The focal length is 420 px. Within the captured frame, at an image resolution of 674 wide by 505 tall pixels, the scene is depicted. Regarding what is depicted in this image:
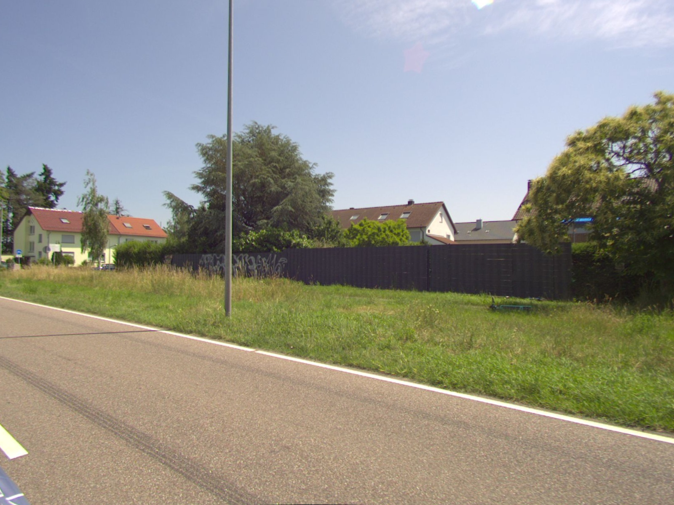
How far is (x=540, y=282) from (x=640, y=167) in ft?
17.0

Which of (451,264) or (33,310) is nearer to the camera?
(33,310)

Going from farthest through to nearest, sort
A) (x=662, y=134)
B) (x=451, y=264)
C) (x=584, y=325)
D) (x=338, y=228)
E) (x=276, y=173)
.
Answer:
(x=338, y=228), (x=276, y=173), (x=451, y=264), (x=662, y=134), (x=584, y=325)

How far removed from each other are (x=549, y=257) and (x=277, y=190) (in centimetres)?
1749

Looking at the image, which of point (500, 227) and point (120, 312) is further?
point (500, 227)

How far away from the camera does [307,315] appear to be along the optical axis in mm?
10044

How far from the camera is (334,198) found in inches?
1326

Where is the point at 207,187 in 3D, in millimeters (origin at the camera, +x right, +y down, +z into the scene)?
(-9856, -4800, 31376)

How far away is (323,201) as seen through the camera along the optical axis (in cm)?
2928

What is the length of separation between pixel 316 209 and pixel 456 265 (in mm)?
14357

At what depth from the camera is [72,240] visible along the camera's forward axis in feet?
220

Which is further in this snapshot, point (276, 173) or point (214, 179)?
point (276, 173)

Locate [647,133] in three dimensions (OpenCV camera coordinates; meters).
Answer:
(7.99, -3.00, 11.32)

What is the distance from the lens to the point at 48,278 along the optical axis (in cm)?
2466

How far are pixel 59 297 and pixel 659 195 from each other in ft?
67.0

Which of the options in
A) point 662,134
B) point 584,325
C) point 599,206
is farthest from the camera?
point 599,206

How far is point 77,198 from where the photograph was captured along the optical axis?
4553cm

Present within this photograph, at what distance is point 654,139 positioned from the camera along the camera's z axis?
455 inches

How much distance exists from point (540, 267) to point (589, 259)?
154cm

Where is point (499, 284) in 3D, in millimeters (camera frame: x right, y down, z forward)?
(6291, 1200, 16690)

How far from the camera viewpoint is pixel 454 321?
894 centimetres

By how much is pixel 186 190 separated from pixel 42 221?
4835 cm

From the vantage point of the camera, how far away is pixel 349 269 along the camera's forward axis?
70.3 ft
